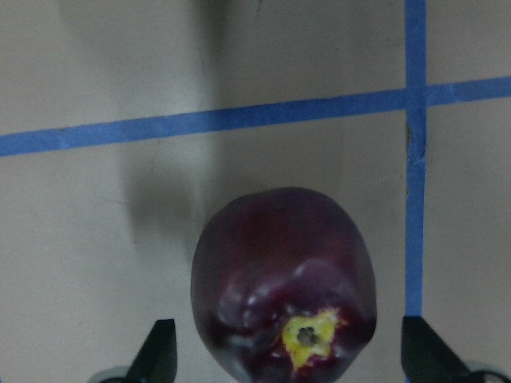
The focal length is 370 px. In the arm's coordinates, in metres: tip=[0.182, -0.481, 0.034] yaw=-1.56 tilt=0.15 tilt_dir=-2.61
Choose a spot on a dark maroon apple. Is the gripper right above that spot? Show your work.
Dark maroon apple: at (284, 295)
Going straight down, the gripper lands at: (286, 325)
Gap right in the picture ≈ -0.005 m
Gap up in the picture ≈ 0.029 m
Picture right, in the arm's axes = (cos(yaw), sin(yaw)) = (cos(-1.56), sin(-1.56)) = (0.011, -1.000)
Picture up, in the arm's axes = (-sin(yaw), cos(yaw)) = (1.000, 0.011)
Move = gap right × picture right + gap up × picture up = -0.005 × (0.011, -1.000) + 0.029 × (1.000, 0.011) = (0.029, 0.005) m
Target = tip + move = (0.182, -0.481) + (0.029, 0.005) = (0.211, -0.476) m
Length of the move = √(0.029² + 0.005²) = 0.029 m
Lined up (within 0.02 m)? 0.029 ≥ 0.02, so no
